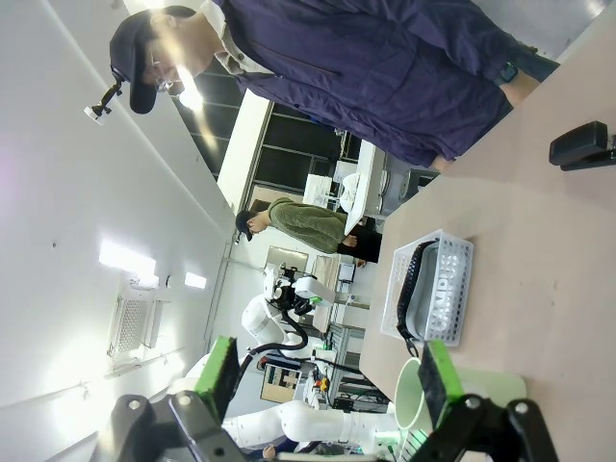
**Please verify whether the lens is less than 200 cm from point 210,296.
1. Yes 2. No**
2. No

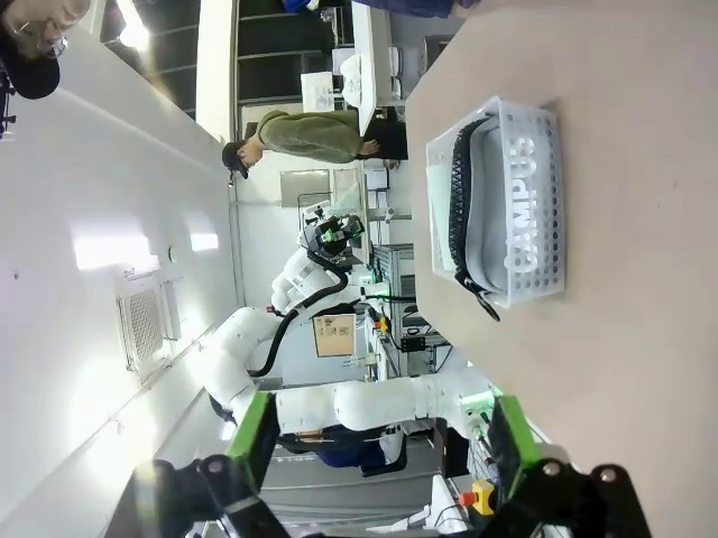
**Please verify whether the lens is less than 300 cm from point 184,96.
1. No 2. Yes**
1. No

